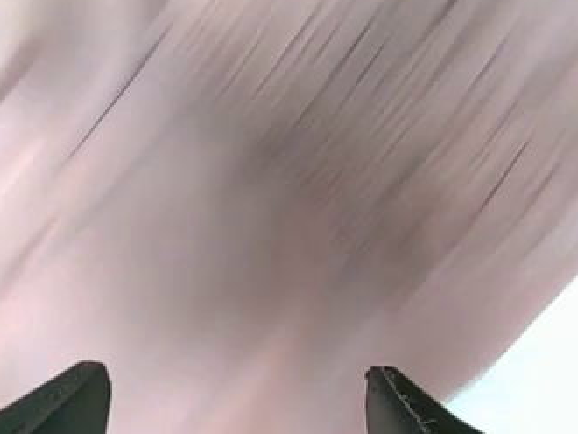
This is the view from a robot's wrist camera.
[request] Would you say the spot at (489, 46) is behind the spot at (522, 252), depth-wise, from the camera's view? (yes/no)
[reply] No.
[request] depth from camera for the spot at (225, 97)
I need it in centimetres. Tell me briefly.
[reply] It's roughly 21.6 cm from the lens.
[request] distance the spot at (53, 273) and the spot at (489, 46)
I need it in centimetres. Tell me briefly.
[reply] approx 16.2 cm
